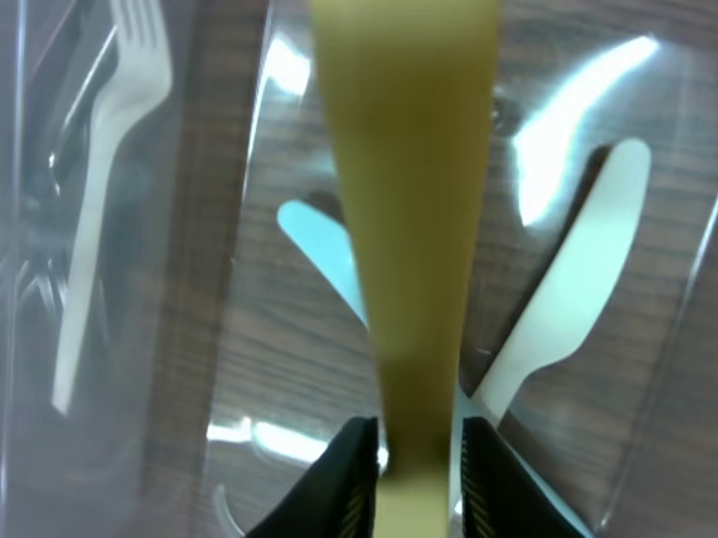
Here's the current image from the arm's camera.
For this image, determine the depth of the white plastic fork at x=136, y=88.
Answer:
About 168 mm
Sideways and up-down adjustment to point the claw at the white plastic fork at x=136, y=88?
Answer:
Left by 96 mm, up by 58 mm
